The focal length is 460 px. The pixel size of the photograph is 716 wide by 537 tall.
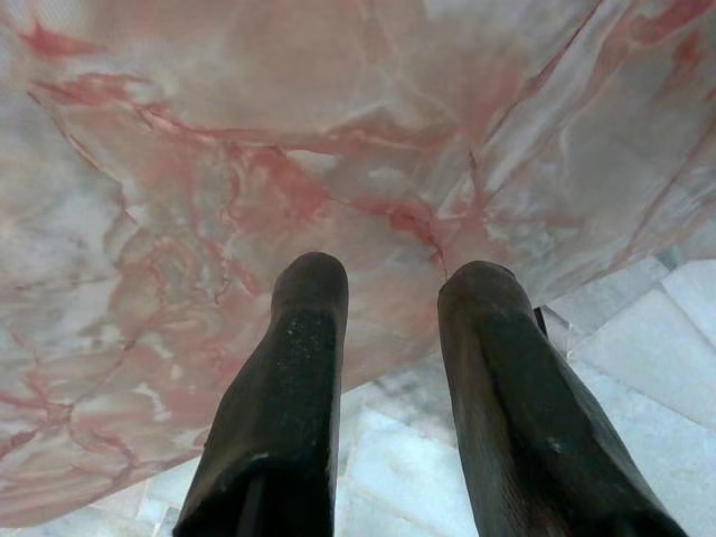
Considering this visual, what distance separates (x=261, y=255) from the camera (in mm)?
284

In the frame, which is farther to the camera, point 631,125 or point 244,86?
point 631,125

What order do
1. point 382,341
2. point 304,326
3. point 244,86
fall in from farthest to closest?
point 382,341, point 244,86, point 304,326

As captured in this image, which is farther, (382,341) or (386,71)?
(382,341)

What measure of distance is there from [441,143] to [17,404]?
0.323 meters

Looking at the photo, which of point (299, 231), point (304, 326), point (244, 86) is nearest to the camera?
point (304, 326)

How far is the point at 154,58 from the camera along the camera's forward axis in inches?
6.76

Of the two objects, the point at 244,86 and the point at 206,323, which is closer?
the point at 244,86

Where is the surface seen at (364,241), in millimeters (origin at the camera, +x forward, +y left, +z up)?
(318, -3, 21)

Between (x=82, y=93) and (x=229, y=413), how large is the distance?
0.165 meters

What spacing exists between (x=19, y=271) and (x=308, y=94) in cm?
16.4

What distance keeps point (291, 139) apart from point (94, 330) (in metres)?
0.169

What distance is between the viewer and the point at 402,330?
0.463 metres

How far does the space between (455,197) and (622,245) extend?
33.5cm

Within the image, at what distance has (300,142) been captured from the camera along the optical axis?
0.230m

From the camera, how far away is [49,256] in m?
0.221

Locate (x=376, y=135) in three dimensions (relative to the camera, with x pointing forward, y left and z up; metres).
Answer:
(0.247, -0.009, 0.074)

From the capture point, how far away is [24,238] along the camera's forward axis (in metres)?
0.208

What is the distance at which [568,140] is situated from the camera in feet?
1.071

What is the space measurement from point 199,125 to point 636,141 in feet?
1.126

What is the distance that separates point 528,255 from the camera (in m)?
0.452

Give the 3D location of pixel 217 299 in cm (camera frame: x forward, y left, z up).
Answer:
(30.0, 9.4, -1.8)

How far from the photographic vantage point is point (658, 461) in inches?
28.34
